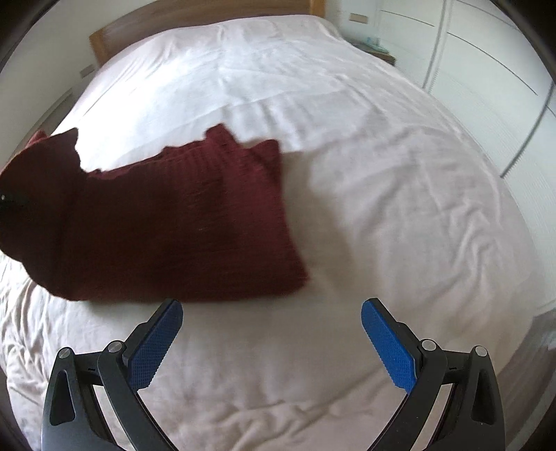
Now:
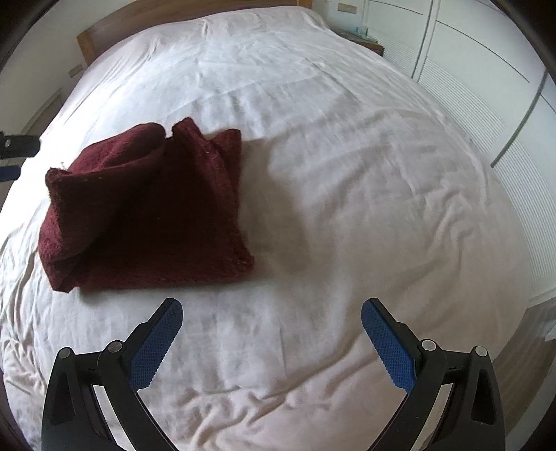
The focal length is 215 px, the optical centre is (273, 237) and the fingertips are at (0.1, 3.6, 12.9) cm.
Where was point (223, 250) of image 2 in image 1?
[277, 265]
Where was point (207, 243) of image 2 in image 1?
[258, 257]
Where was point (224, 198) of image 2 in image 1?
[275, 211]
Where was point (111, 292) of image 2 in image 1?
[140, 305]
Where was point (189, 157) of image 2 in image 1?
[229, 166]
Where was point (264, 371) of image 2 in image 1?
[312, 383]
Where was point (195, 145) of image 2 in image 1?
[235, 154]
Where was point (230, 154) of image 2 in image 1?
[274, 165]
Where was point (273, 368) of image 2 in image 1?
[320, 379]
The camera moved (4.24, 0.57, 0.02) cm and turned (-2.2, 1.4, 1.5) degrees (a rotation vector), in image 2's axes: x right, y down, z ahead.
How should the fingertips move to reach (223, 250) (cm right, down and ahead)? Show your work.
Match in image 1: (277, 265)
Lens distortion: small
Without the rotation = (277, 265) rotated by (2.2, -1.4, -1.5) degrees = (272, 257)
Parallax in x = 272 - 223 = 49 px
Pixels from centre = 272 - 273 = -1 px
Depth = (focal length * move right - pixels from centre * move ahead) / parallax = (215 * 4.24 - (-1) * 0.02) / 49 = (911.6 - (-0.02)) / 49 = 911.62 / 49 = 18.6 cm
Right of the camera = (x - centre x) * depth / focal length = (223 - 273) * 18.6 / 215 = -4.3 cm
Down from the camera = (y - centre y) * depth / focal length = (250 - 237) * 18.6 / 215 = 1.1 cm
Offset = (right, down, depth) - fingertips = (-4.3, 1.1, 18.6) - (0.1, 3.6, 12.9) = (-4.4, -2.5, 5.7) cm
Between the fingers? no
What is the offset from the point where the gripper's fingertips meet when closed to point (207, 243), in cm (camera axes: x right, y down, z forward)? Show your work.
Match in image 1: (258, 257)
Lens distortion: small
Without the rotation = (258, 257) rotated by (2.2, -1.4, -1.5) degrees = (253, 249)
Parallax in x = 253 - 207 = 46 px
Pixels from centre = 253 - 273 = -20 px
Depth = (focal length * move right - pixels from centre * move ahead) / parallax = (215 * 4.24 - (-20) * 0.02) / 46 = (911.6 - (-0.4)) / 46 = 912 / 46 = 19.8 cm
Right of the camera = (x - centre x) * depth / focal length = (207 - 273) * 19.8 / 215 = -6.1 cm
Down from the camera = (y - centre y) * depth / focal length = (243 - 237) * 19.8 / 215 = 0.6 cm
Offset = (right, down, depth) - fingertips = (-6.1, 0.6, 19.8) - (0.1, 3.6, 12.9) = (-6.2, -3.0, 6.9) cm
Between the fingers? no
